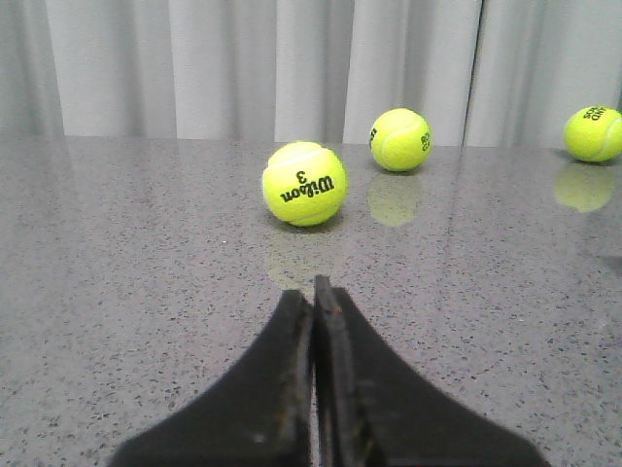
what is distance between pixel (180, 203) and pixel (471, 367)
Options: 1.84 m | 1.02 m | 0.31 m | 0.56 m
Answer:
0.31 m
Quick one: depth of pixel (338, 410)?
Options: 0.11 m | 0.08 m
Answer:
0.08 m
pixel (255, 96) vs pixel (34, 386), which is further away
Options: pixel (34, 386) | pixel (255, 96)
Answer:
pixel (255, 96)
